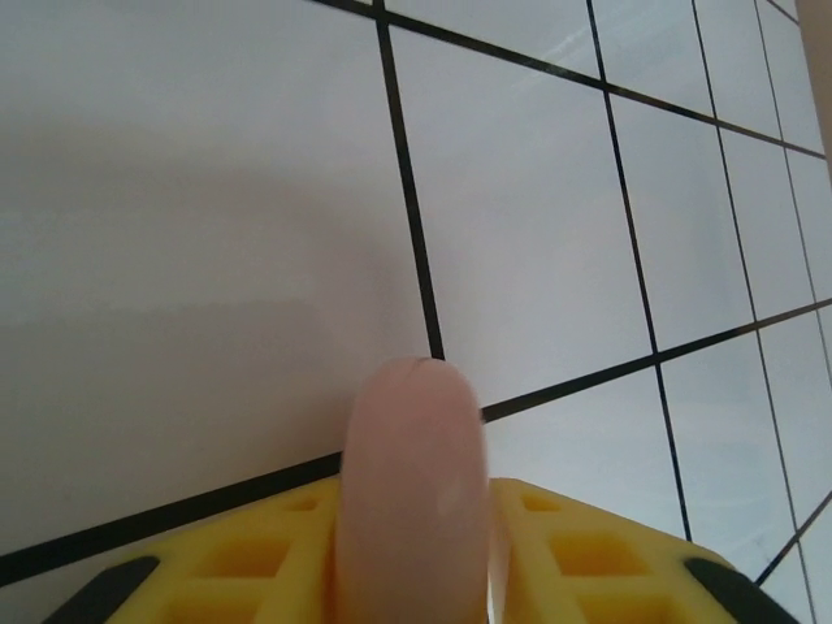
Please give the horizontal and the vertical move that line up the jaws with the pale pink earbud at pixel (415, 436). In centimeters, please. Left 0 cm; up 2 cm.
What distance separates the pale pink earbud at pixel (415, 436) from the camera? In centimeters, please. Around 8 cm.
